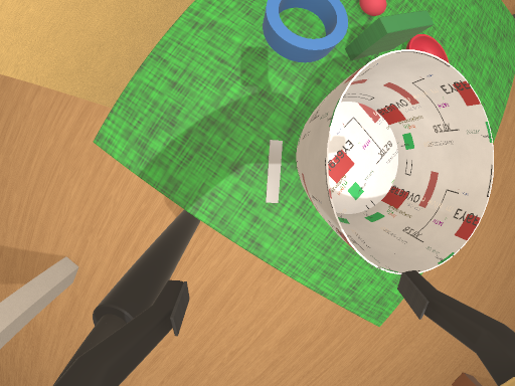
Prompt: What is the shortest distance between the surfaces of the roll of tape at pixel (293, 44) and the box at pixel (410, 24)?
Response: 1.7 cm

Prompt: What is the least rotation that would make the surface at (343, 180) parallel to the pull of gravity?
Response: 90°

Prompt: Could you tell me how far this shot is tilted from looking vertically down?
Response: 10°

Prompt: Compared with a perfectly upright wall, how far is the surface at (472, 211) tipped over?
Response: 1°

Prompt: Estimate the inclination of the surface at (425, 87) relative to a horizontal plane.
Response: 87°

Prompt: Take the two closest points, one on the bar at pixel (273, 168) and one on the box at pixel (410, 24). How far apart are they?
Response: 15.8 cm

